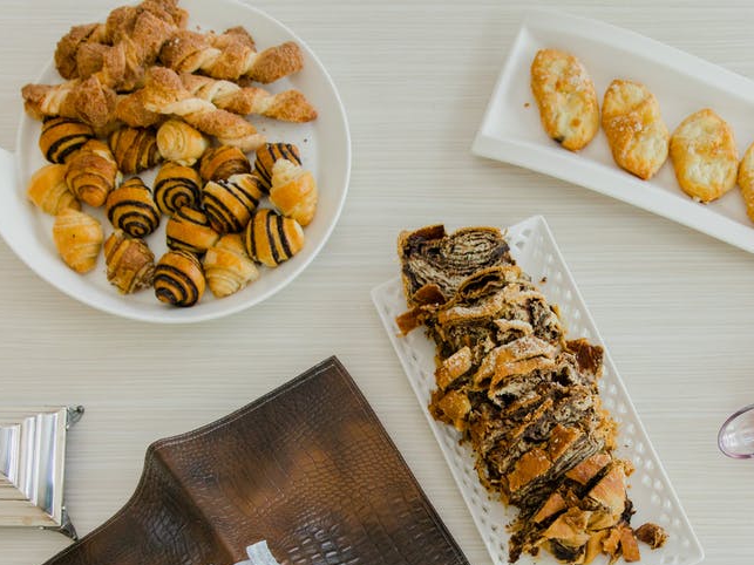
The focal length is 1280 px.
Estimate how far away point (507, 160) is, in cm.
101.3
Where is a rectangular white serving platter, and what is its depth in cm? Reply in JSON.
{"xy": [747, 121], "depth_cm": 102.6}
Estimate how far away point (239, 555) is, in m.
0.969
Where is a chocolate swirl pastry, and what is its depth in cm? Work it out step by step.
Location: (521, 397)
Edges: (430, 229), (609, 560)
Span in the image = √((609 − 430)² + (560 − 229)²) = 376 px
Real span ≈ 27.4 cm
Depth = focal length × real span ÷ span in the image = 1280 × 27.4 ÷ 376 = 93.3 cm
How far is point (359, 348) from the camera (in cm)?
101.6
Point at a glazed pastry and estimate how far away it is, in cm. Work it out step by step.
Location: (230, 56)
Edges: (161, 50), (301, 63)
Span in the image = √((301 − 161)² + (63 − 50)²) = 141 px
Real span ≈ 11.0 cm
Depth = focal length × real span ÷ span in the image = 1280 × 11.0 ÷ 141 = 99.9 cm
